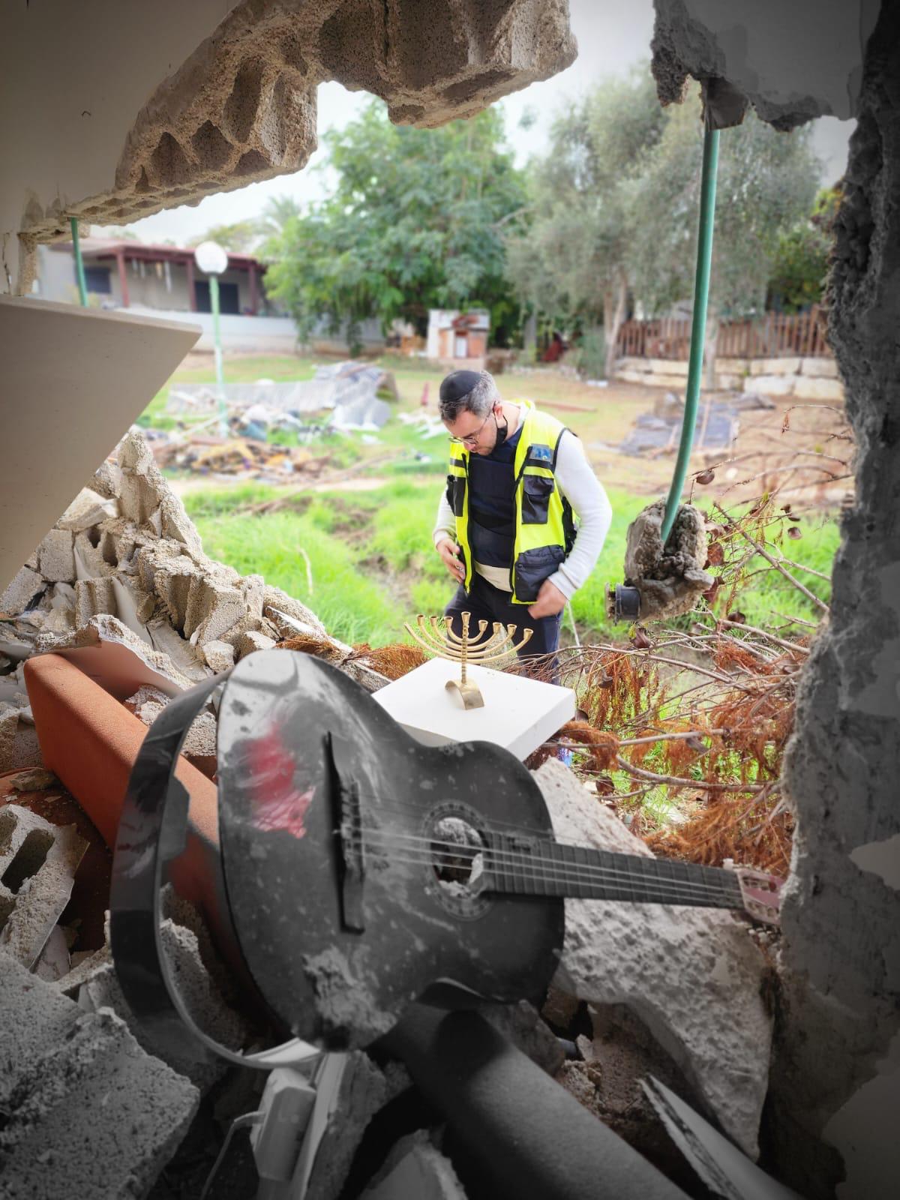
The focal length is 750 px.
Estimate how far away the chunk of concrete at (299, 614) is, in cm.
379.3
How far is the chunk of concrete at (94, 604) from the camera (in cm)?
398.8
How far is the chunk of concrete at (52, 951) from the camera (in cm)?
200.6
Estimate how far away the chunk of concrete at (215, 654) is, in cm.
337.9
